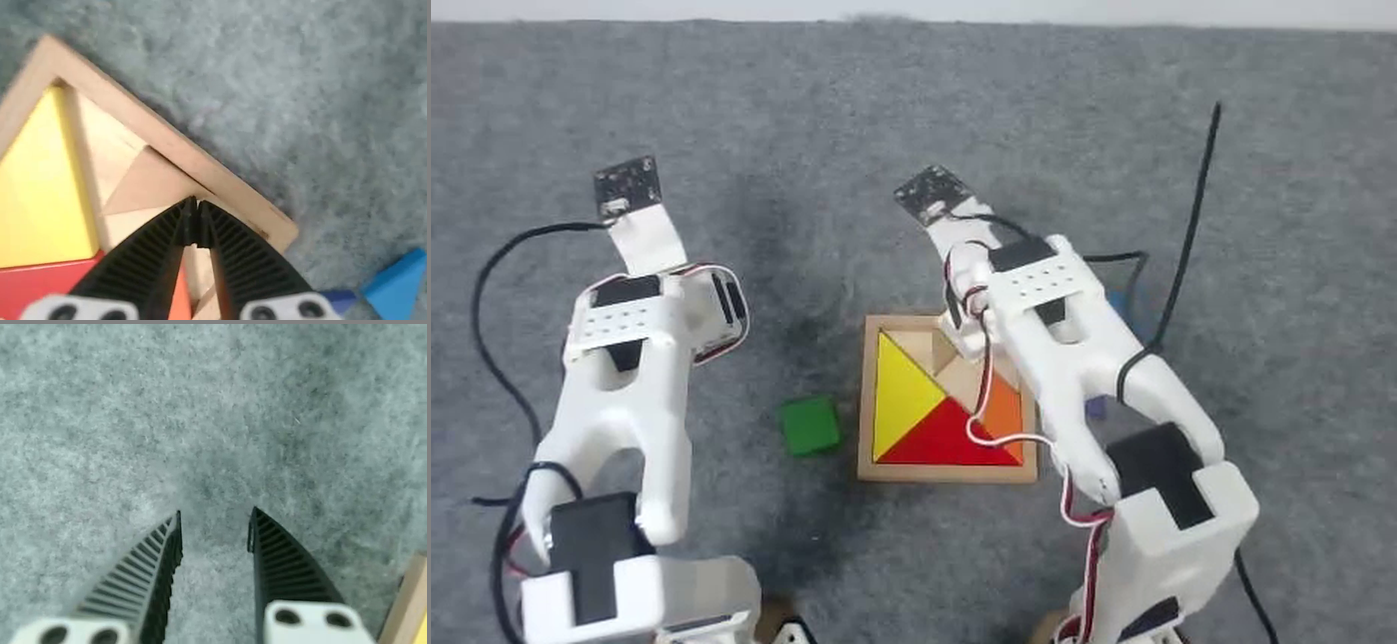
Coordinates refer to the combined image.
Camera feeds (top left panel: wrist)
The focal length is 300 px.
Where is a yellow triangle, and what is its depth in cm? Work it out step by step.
Location: (40, 187)
Opposite edges: (34, 108), (50, 262)
Size in the image = √((50 − 34)² + (262 − 108)²) = 155 px
True size ≈ 6.4 cm
Depth = focal length × true size ÷ size in the image = 300 × 6.4 ÷ 155 = 12.4 cm
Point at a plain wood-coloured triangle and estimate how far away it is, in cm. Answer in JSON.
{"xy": [144, 183], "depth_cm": 12.5}
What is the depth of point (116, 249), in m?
0.09
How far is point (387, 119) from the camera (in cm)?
12.6
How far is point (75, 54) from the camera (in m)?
0.11
